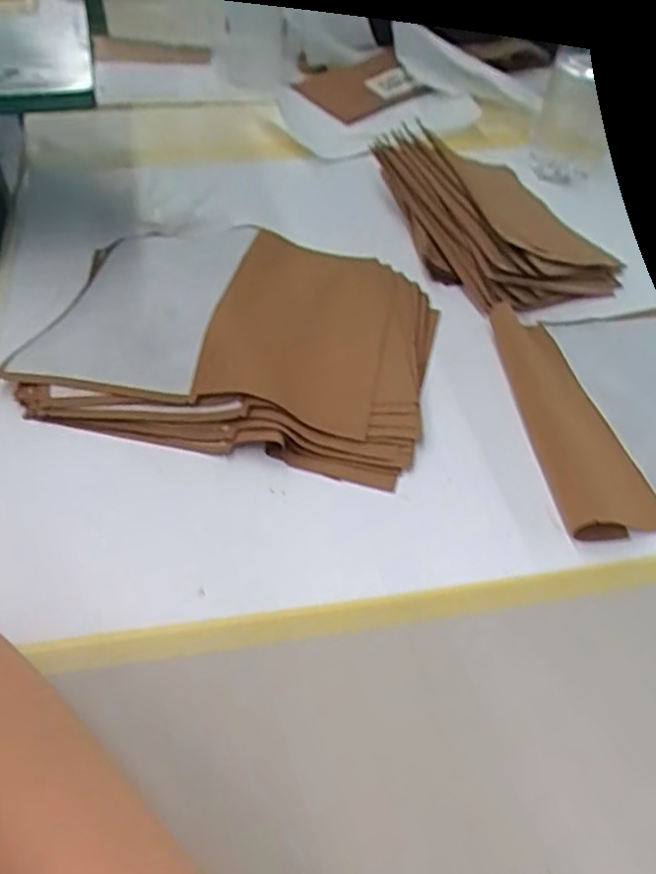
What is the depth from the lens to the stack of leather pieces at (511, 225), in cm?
52.7
